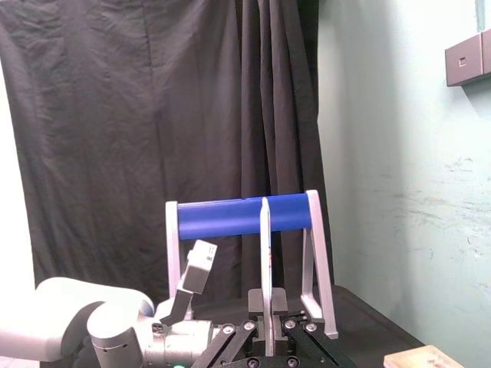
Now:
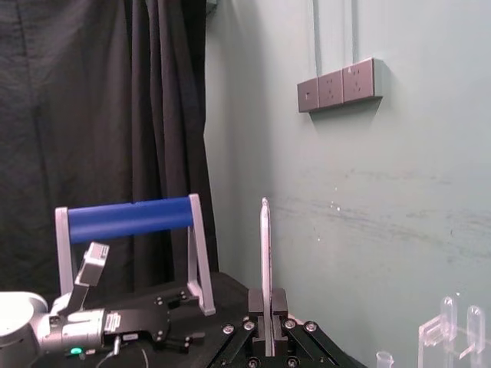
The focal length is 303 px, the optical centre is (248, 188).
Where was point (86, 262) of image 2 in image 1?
[189, 264]
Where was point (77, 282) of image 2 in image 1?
[179, 287]
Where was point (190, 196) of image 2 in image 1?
[308, 193]
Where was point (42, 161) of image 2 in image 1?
[161, 162]
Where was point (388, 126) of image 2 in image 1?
out of view
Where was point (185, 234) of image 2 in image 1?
[298, 237]
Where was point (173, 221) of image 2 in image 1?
[287, 221]
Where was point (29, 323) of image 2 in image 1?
[133, 328]
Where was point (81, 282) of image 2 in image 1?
[184, 288]
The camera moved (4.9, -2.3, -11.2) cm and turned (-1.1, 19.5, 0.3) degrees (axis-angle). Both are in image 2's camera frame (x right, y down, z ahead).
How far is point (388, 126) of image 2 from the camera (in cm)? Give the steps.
Same point in image 1: out of view, so can't triangulate
Depth ≈ 71.2 cm
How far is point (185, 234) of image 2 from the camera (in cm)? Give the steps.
Same point in image 1: (298, 237)
Lens distortion: small
Without the rotation = (298, 237) rotated by (1.1, -19.5, -0.3) degrees = (194, 231)
Shift in x = 194 - 185 = 9 px, too small to triangulate
Depth ≈ 106.6 cm
